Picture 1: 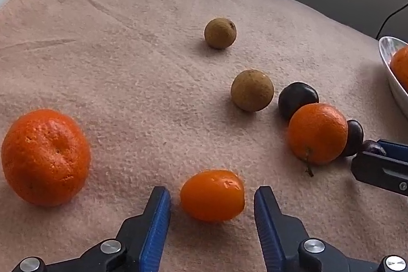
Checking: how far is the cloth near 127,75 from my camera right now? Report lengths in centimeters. Approx. 16.9 cm.
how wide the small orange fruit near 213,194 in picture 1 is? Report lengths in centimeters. Approx. 2.8 cm.
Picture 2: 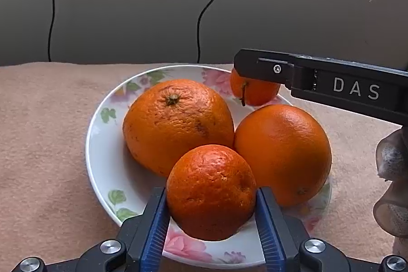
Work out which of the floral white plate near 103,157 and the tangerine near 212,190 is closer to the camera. The tangerine.
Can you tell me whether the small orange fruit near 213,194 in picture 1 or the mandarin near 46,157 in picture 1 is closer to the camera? The mandarin.
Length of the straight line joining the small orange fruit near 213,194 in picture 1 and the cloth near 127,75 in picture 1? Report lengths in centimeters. Approx. 9.9 cm.
